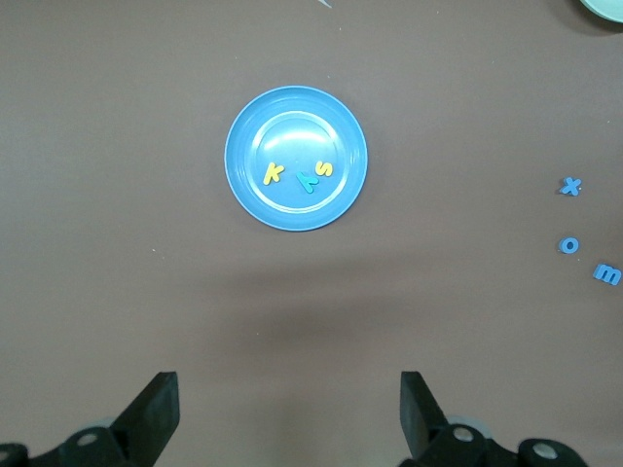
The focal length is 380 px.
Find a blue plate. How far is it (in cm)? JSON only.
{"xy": [295, 148], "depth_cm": 53.8}
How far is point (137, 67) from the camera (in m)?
0.524
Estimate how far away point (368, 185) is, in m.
0.551
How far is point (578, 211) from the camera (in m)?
0.559
